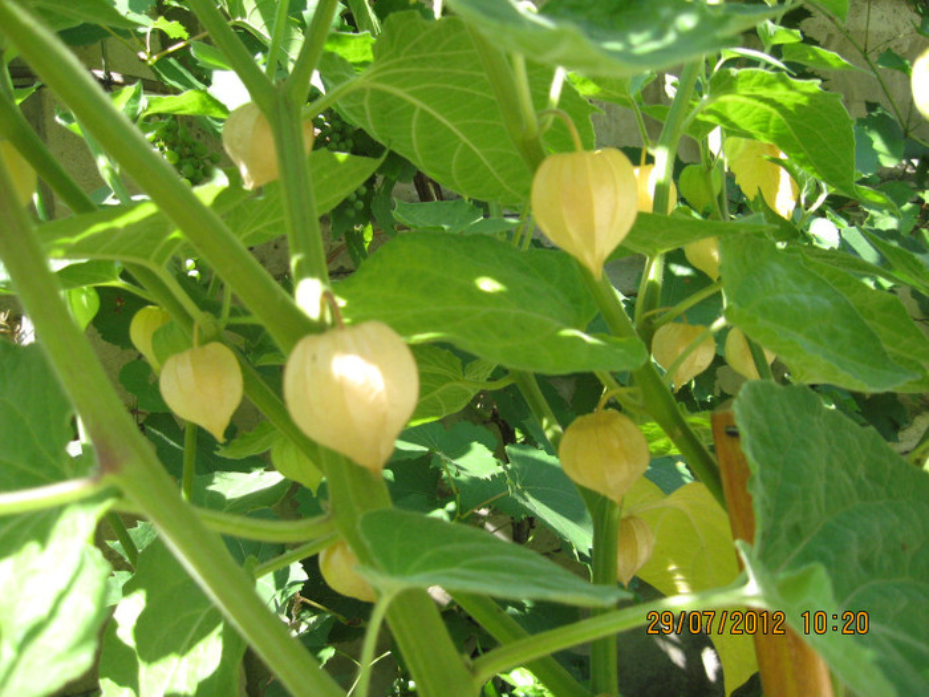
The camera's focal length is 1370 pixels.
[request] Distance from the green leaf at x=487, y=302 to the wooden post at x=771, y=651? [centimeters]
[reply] 15.5 cm
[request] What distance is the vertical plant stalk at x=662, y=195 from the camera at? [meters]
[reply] 0.562 m
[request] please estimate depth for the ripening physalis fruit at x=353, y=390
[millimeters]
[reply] 362 mm
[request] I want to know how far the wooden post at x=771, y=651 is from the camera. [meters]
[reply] 0.462 m
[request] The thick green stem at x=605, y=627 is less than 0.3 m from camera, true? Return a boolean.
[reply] false
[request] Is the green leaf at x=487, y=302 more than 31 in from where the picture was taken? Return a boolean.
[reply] false
